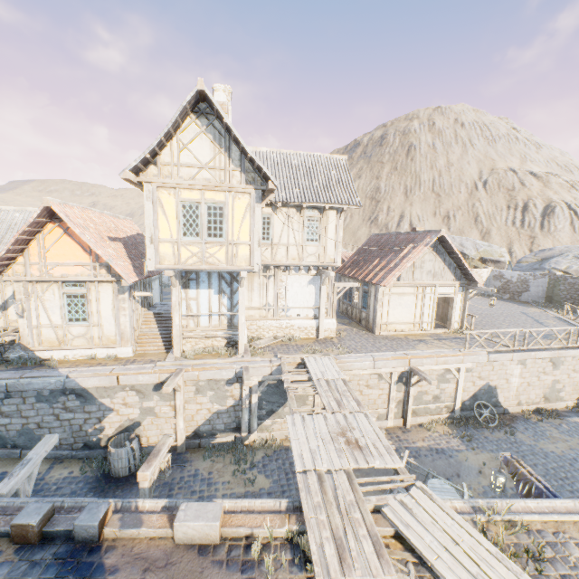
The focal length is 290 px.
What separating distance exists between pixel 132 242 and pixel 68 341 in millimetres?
5965

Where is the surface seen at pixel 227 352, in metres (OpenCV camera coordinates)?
(-2.86, 2.90, 13.38)

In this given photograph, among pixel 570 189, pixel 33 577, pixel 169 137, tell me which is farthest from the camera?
pixel 570 189

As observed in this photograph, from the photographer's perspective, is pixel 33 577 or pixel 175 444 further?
pixel 175 444

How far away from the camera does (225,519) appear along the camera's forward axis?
16.9ft

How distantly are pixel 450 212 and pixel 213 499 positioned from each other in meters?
66.4

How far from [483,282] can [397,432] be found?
2671 centimetres

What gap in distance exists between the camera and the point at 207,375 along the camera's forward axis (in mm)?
11422

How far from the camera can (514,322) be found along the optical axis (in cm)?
2072

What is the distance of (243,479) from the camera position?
9.94 meters

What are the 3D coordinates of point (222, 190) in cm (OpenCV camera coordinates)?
(-245, -360, 1052)

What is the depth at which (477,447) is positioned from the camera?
1236 cm

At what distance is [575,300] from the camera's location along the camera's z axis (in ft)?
83.7

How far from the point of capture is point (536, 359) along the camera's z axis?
1491 centimetres

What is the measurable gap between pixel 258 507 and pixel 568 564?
5.22 m

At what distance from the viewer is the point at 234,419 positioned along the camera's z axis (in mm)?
12055

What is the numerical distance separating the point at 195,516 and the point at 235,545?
0.82 m

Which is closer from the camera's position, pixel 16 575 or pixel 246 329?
pixel 16 575

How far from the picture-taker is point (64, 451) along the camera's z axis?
35.3ft

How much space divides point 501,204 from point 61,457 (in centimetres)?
7222

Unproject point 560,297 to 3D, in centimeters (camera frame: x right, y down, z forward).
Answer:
(2499, 71, 2670)

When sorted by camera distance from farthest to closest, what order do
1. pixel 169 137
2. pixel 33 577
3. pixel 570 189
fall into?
pixel 570 189, pixel 169 137, pixel 33 577

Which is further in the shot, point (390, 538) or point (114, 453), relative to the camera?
point (114, 453)
